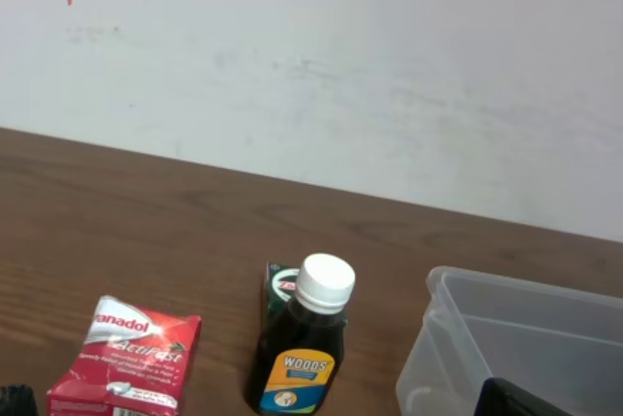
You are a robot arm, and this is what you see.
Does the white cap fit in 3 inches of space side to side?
yes

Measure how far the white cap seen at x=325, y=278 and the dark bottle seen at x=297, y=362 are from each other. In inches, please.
roughly 2.2 inches

